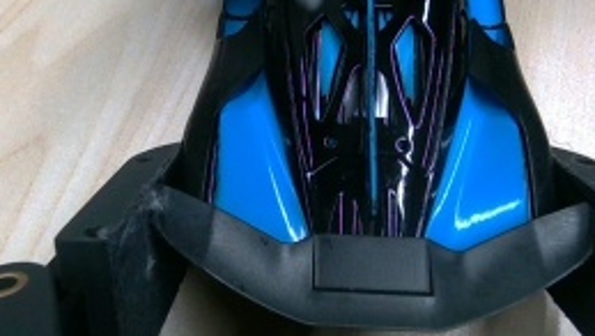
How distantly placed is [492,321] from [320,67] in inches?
2.43

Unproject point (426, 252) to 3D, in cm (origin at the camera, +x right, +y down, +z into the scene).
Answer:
(1.7, 1.1, 6.6)

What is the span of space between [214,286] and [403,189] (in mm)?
51

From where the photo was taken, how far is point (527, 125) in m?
0.077

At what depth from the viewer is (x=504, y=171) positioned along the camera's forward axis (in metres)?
0.074

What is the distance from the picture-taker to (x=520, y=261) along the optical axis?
0.066 metres

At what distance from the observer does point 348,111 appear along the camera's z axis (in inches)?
3.03

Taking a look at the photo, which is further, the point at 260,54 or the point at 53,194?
the point at 53,194

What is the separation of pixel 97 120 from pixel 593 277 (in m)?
0.111

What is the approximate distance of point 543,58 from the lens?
0.420ft

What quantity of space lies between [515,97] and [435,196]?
0.073ft

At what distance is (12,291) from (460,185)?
6.1 centimetres

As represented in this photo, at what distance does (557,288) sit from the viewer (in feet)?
0.304

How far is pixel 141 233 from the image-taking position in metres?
0.072

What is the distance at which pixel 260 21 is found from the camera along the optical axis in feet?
0.282

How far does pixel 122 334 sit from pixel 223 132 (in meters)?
0.032

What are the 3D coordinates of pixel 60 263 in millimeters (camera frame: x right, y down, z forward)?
(-30, 12, 65)

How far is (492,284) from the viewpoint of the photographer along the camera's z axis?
65 mm

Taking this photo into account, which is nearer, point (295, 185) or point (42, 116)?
point (295, 185)

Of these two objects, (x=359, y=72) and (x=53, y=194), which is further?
(x=53, y=194)

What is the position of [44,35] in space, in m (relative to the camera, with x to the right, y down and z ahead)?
(-0.070, -0.037, 0.139)
